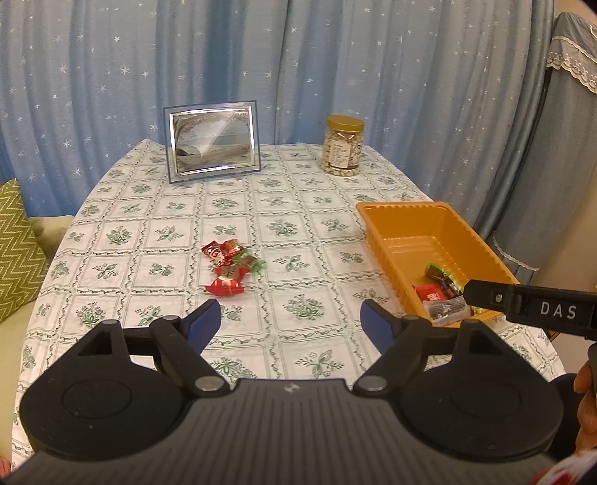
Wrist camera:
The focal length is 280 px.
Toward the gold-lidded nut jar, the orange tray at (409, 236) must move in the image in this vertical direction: up.
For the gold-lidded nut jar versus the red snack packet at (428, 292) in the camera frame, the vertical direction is up.
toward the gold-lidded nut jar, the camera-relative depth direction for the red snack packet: farther
